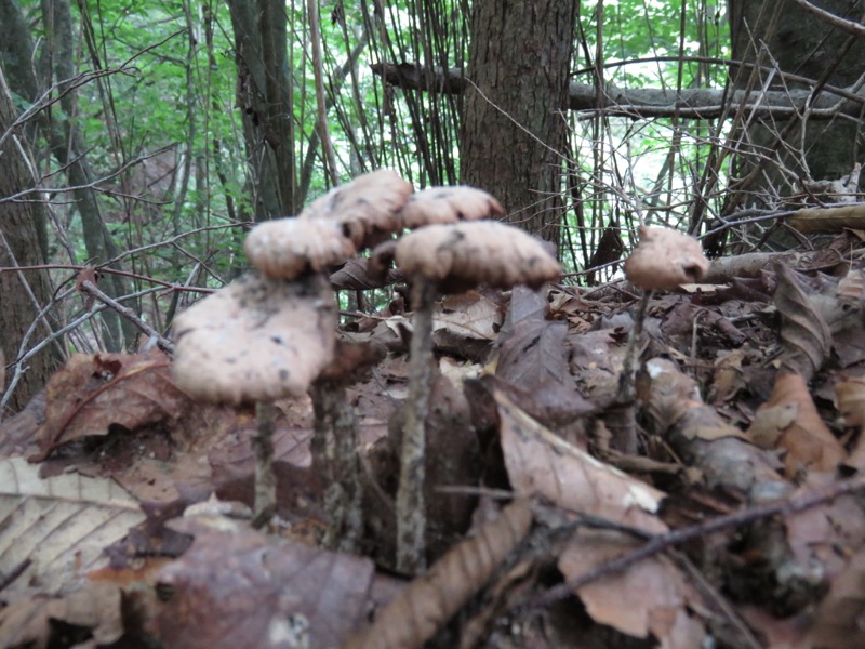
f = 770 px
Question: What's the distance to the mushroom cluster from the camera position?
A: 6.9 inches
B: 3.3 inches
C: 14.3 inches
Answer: A

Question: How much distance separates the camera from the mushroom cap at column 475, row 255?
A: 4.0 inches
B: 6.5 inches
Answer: B

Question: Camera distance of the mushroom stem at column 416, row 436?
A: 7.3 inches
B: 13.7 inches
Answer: A

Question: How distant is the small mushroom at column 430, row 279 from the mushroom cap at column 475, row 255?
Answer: 0.6 inches

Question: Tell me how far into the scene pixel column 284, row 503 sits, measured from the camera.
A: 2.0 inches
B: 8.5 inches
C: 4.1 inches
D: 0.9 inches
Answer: B

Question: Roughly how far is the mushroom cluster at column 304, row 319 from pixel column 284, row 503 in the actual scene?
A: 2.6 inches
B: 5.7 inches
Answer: A

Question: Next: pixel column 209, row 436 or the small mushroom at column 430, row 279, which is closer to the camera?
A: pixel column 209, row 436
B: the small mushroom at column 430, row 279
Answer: B

